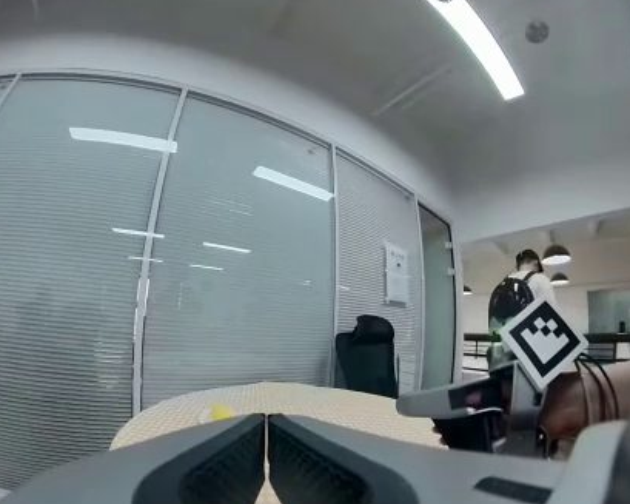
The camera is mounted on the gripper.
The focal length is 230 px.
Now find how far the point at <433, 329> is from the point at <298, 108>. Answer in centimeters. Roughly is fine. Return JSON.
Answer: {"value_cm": 232}
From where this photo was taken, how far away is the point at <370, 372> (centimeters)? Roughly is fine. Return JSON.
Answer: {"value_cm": 126}
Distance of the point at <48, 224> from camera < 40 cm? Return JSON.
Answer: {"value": false}
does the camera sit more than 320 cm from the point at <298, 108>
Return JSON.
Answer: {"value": false}
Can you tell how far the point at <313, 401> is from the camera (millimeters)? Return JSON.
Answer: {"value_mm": 753}
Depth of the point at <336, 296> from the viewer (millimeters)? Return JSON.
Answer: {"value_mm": 1425}
